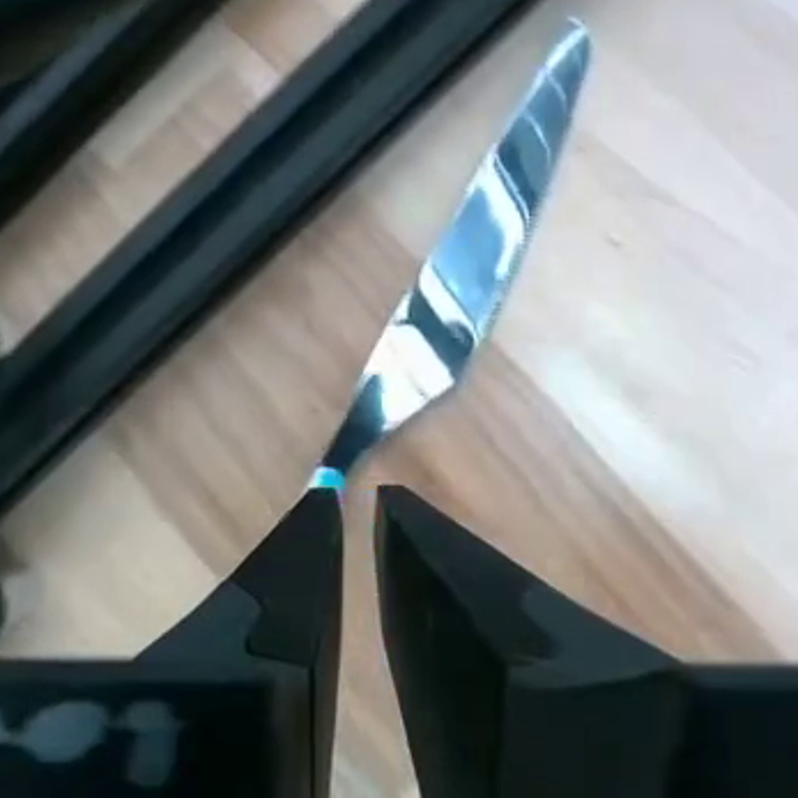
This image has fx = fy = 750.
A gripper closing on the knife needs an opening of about 1.8 cm.
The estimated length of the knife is 9.7 cm.
